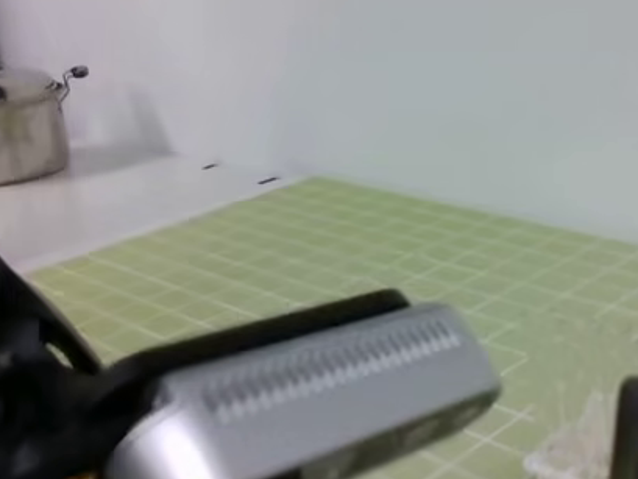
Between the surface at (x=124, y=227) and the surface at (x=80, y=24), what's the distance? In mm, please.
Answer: 517 mm
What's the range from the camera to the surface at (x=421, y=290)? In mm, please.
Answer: 853 mm
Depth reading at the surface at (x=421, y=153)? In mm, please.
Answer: 1080 mm
